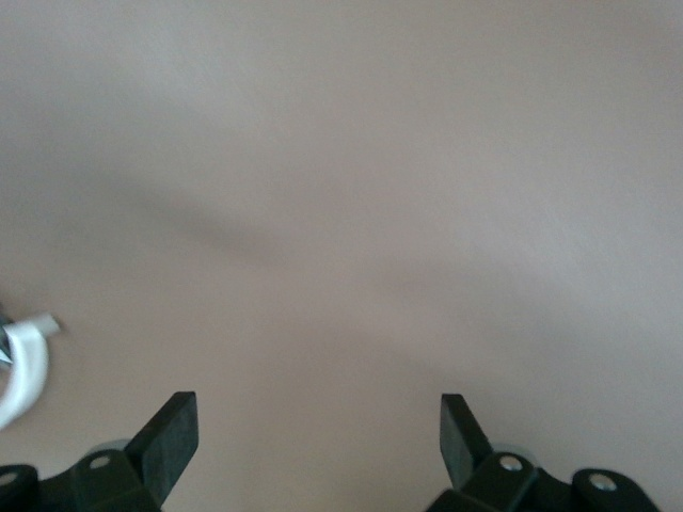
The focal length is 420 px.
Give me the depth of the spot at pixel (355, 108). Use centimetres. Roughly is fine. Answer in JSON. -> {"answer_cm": 34}
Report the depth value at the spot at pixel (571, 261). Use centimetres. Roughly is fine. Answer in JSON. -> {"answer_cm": 37}
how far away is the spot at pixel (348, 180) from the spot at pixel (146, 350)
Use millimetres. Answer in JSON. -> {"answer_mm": 241}
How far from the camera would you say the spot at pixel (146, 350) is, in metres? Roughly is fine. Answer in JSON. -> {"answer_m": 0.38}
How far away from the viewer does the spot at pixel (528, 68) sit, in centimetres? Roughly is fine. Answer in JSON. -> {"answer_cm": 33}
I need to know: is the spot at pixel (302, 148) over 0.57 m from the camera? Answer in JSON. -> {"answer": false}
